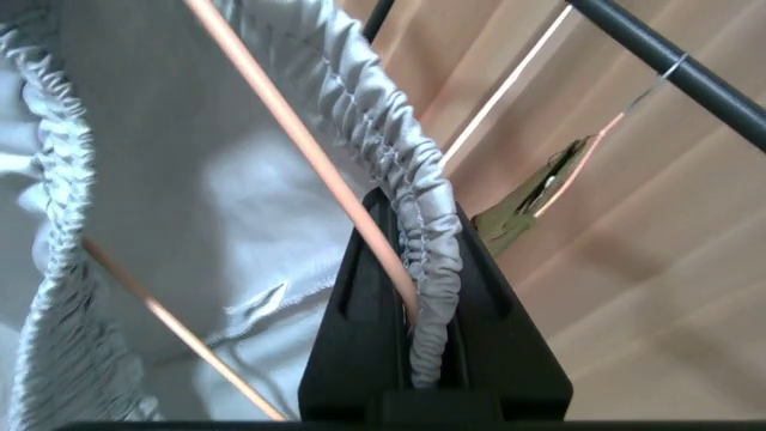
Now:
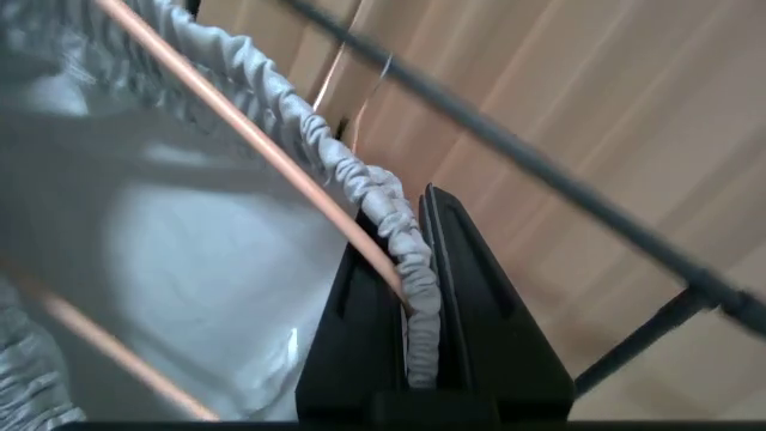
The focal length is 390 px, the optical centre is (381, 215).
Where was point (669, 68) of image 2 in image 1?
out of view
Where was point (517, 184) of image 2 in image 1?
[742, 243]
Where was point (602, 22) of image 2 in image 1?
out of view
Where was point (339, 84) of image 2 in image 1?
[525, 84]
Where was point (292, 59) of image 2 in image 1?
[475, 48]
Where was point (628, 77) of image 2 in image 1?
out of view
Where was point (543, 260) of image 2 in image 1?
[750, 342]
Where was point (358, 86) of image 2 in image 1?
[550, 90]
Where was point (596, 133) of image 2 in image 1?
out of view
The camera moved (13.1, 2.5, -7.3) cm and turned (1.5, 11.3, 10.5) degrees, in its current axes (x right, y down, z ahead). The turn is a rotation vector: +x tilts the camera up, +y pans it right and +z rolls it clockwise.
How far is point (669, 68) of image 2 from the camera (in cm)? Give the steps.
In image 1: out of view, so can't triangulate
Depth by eye: about 50.8 cm
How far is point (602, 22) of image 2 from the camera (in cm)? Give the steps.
In image 1: out of view, so can't triangulate
Depth by eye: about 50.7 cm
